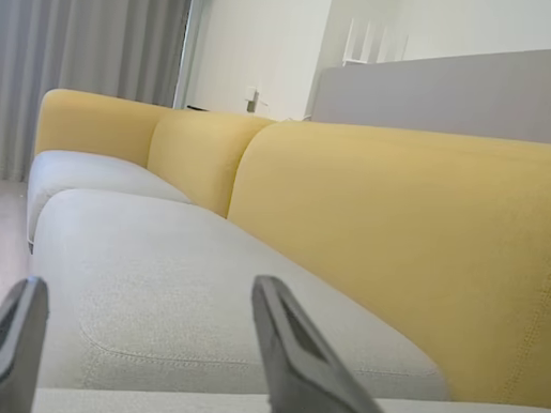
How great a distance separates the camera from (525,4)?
1.644 m

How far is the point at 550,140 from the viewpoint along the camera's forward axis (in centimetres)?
119.4

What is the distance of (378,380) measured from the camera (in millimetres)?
735

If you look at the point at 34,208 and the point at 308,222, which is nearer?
the point at 308,222

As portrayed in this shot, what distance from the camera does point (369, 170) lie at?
116.0cm

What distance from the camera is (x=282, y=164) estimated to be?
1495 mm

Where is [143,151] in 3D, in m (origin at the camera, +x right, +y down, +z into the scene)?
(-0.694, -0.299, 2.758)

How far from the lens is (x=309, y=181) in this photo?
1.349 meters

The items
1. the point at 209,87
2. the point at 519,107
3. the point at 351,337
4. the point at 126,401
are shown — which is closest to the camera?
the point at 126,401

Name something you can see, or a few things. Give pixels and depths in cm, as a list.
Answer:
- mustard-yellow padded backrest (468,249): 89.0 cm

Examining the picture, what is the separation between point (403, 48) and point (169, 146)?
1.043 m

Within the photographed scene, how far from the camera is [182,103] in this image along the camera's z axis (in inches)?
138.78

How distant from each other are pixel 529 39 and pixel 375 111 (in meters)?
0.417

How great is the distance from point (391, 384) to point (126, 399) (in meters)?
0.433

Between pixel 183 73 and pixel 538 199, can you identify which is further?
pixel 183 73

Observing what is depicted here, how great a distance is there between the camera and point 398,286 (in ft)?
3.274

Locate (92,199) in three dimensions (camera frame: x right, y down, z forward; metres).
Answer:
(-0.481, -0.023, 1.340)

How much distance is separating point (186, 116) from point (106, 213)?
1.296m
